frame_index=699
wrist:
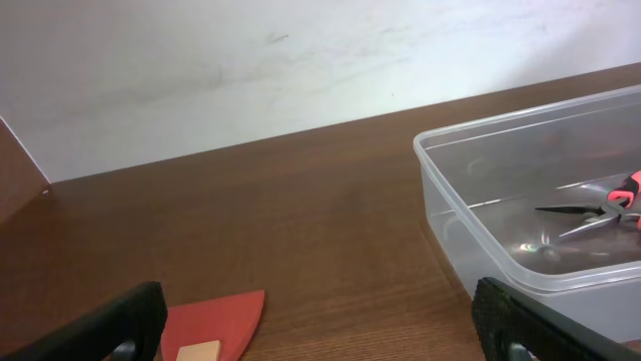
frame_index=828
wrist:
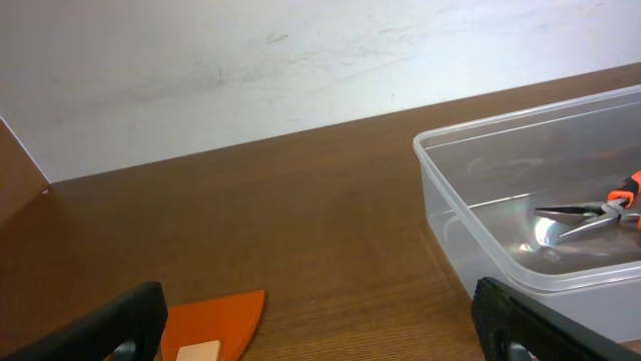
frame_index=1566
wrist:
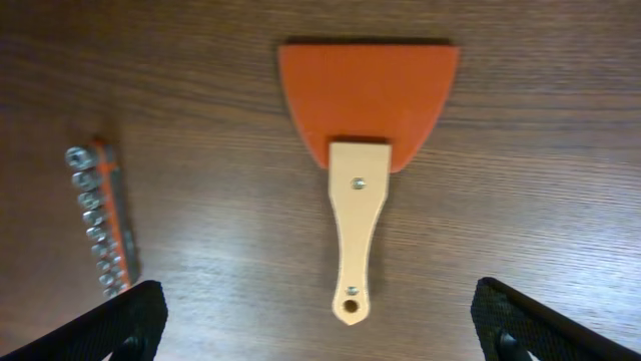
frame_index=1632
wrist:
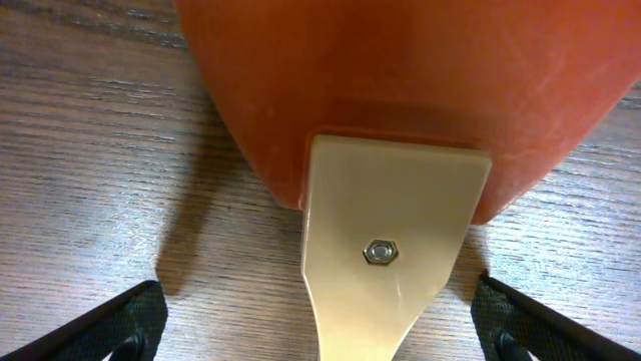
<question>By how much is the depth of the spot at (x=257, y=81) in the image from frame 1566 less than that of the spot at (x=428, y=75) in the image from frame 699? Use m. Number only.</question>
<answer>0.380</answer>
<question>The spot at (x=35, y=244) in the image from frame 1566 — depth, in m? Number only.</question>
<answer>0.272</answer>
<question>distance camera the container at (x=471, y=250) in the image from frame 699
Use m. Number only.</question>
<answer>0.236</answer>
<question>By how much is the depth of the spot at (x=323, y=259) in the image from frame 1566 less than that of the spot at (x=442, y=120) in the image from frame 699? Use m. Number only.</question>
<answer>0.312</answer>
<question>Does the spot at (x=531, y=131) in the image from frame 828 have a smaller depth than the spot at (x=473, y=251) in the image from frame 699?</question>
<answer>no</answer>
